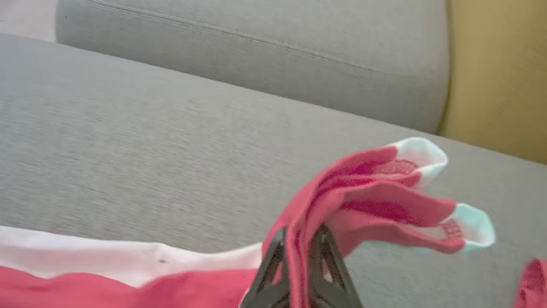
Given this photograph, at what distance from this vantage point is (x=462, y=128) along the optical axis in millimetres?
464

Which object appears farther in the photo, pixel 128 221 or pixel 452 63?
pixel 452 63

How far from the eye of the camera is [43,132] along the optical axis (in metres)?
0.311

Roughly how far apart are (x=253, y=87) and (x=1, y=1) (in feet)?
3.587

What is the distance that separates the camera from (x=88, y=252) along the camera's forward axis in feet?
0.729

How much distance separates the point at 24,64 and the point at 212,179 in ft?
0.791

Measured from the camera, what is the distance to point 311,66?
1.648 feet

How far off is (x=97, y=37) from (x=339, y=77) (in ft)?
1.117

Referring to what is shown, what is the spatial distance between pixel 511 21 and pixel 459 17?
0.167 metres

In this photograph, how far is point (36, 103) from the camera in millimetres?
338

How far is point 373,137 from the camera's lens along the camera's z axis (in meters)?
0.352

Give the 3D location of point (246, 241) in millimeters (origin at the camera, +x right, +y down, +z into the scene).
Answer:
(-19, 62, 258)

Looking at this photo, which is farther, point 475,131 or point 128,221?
point 475,131

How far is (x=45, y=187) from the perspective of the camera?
27.2 centimetres

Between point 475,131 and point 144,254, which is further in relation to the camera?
point 475,131

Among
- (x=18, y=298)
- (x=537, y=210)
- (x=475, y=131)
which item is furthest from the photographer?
(x=475, y=131)

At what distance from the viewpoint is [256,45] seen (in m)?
0.508

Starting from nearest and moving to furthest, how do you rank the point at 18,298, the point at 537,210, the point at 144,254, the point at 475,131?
1. the point at 18,298
2. the point at 144,254
3. the point at 537,210
4. the point at 475,131

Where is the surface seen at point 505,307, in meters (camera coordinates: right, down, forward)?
(0.166, 0.110, 0.246)

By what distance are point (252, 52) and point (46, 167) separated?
30.2 cm

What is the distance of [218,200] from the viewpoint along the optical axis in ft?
0.920

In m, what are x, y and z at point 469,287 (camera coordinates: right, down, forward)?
(0.143, 0.098, 0.255)

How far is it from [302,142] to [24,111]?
243 mm
